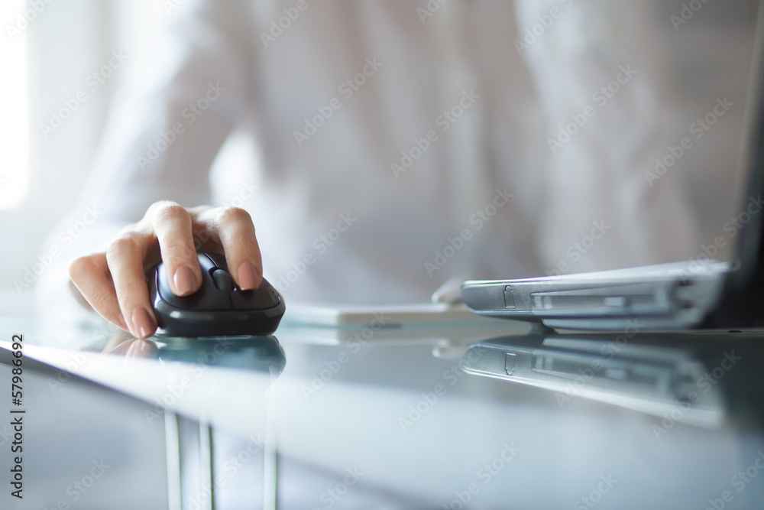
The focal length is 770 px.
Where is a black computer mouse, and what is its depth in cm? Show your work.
Pixel: (213, 303)
Edges: (150, 297), (283, 311)
Size in the image = sqrt((283 - 150)^2 + (311 - 297)^2) = 134 px
Actual size ≈ 7.0 cm
Depth = focal length * actual size / size in the image = 770 * 7.0 / 134 = 40.2 cm
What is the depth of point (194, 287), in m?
0.401
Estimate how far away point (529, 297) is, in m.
0.397
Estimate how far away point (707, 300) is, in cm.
33.3
